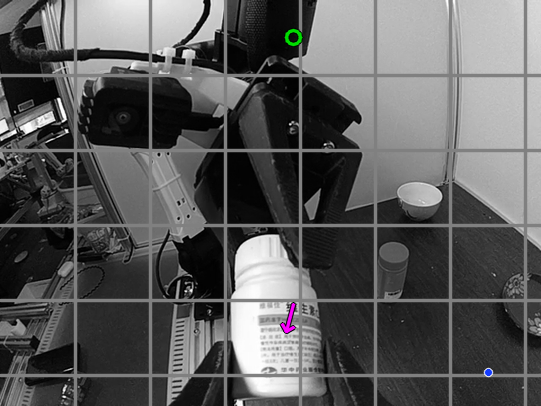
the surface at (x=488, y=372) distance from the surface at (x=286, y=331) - 46.0 cm.
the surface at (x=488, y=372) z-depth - 30.5 cm.
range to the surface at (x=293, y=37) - 17.5 cm.
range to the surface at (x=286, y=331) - 8.1 cm.
